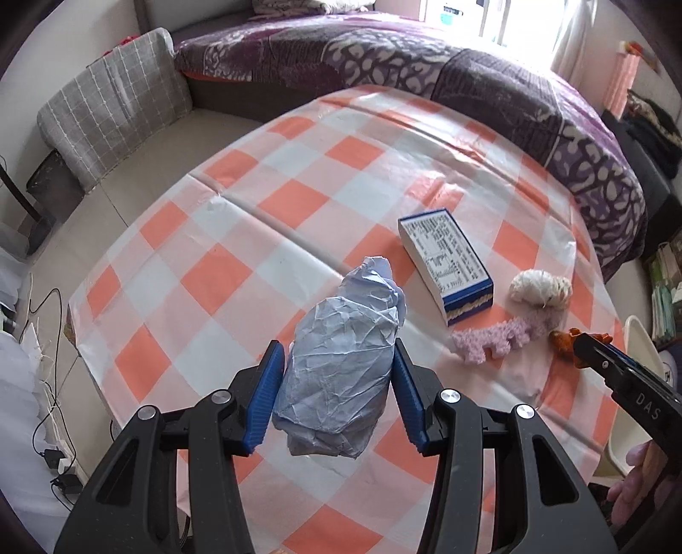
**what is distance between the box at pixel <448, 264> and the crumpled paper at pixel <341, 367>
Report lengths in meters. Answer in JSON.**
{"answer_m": 0.158}

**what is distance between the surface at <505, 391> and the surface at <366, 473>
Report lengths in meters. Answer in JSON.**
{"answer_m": 0.133}

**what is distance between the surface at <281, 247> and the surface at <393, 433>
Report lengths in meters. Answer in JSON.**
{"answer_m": 0.185}

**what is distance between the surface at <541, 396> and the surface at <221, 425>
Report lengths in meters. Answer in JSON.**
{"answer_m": 0.254}

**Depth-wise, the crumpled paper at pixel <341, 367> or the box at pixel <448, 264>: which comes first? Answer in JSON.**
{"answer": "crumpled paper"}

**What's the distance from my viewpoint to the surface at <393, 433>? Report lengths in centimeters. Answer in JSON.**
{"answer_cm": 16.7}

